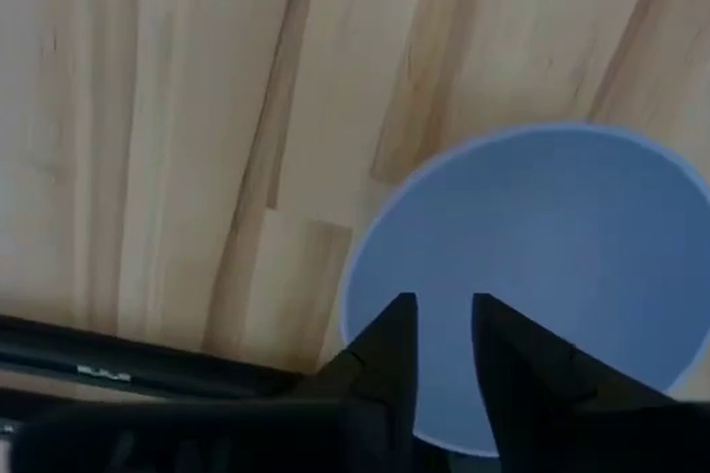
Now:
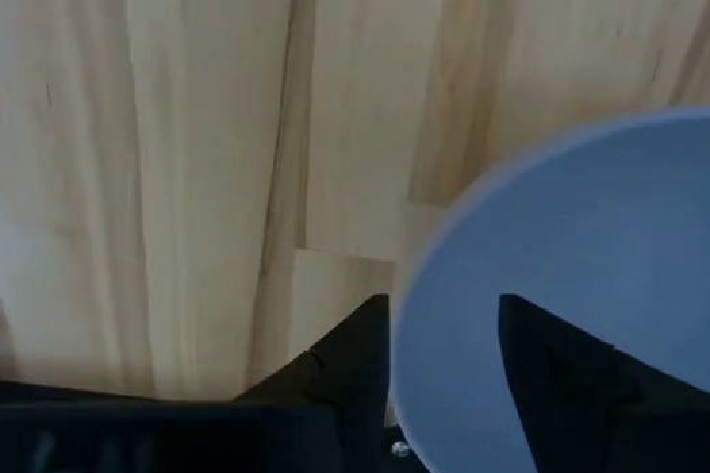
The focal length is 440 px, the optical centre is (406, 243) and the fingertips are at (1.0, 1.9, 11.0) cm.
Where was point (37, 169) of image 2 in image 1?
[33, 109]
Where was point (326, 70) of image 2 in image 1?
[312, 58]
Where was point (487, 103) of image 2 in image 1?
[442, 102]
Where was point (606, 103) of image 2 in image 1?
[538, 111]
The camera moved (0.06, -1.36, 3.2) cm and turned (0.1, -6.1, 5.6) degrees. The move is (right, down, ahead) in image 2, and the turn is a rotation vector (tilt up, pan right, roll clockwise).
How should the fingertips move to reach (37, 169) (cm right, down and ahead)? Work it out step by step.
Same point in image 1: (33, 109)
Lens distortion: small
Without the rotation = (33, 109) rotated by (-0.1, 6.1, -5.6) degrees = (97, 152)
Shift in x = 97 - 37 = 60 px
Pixels from centre = 97 - 406 = -309 px
Depth = (focal length * move right - pixels from centre * move ahead) / shift = (440 * 0.06 - (-309) * 3.2) / 60 = (26.4 - (-988.8)) / 60 = 1015.2 / 60 = 16.9 cm
Right of the camera: about -14.4 cm
Down from the camera: about -2.9 cm
Offset = (right, down, depth) - fingertips = (-14.4, -2.9, 16.9) - (1.0, 1.9, 11.0) = (-15.4, -4.8, 5.9) cm
Would closing now pinch that exact spot? no
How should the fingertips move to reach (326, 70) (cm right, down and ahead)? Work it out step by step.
Same point in image 1: (312, 58)
Lens distortion: small, but there's too little parallax to triangulate reliably
Estimated depth: about 16.1 cm
Right of the camera = (x - centre x) * depth / focal length = (326 - 406) * 16.1 / 440 = -2.9 cm
Down from the camera = (y - centre y) * depth / focal length = (70 - 243) * 16.1 / 440 = -6.3 cm
Offset = (right, down, depth) - fingertips = (-2.9, -6.3, 16.1) - (1.0, 1.9, 11.0) = (-3.9, -8.2, 5.1) cm
Would closing now pinch that exact spot? no
